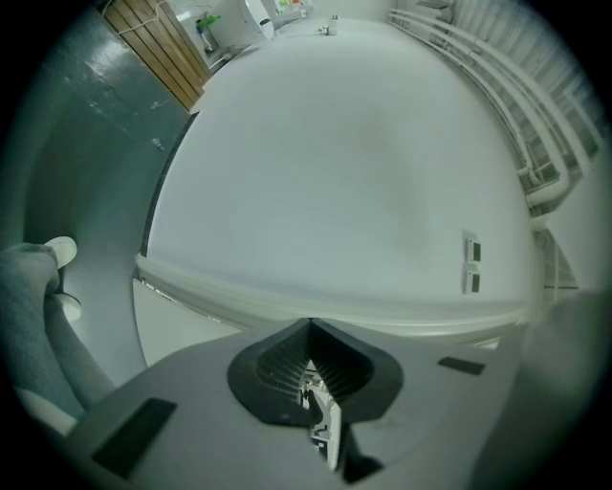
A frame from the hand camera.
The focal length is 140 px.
From the lens, the white wall at (335, 172) is about 16.4 inches away.
Between the spot at (176, 284) and the spot at (436, 218), the one closer to the camera is the spot at (436, 218).
Checking the spot at (313, 148) against the spot at (411, 232), the farther from the camera turns out to be the spot at (313, 148).
Seen from the camera, the spot at (364, 276) lies at a depth of 15.0 inches.
The distance between the lens and the spot at (388, 165) is 15.8 inches.
The spot at (422, 285) appears at a camera distance of 14.0 inches.
The distance separating the spot at (176, 284) and the white wall at (335, 172) is roughly 27.1 inches.
